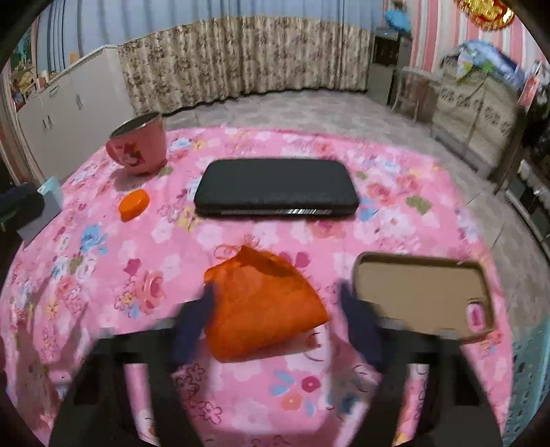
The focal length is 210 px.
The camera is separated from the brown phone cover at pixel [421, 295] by 5.0 inches.
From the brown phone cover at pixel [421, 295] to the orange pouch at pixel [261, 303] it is 4.7 inches.
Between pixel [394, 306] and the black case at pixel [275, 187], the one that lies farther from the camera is the black case at pixel [275, 187].
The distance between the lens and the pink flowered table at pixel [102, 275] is 5.6 inches.
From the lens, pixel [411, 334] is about 2.4 inches away.
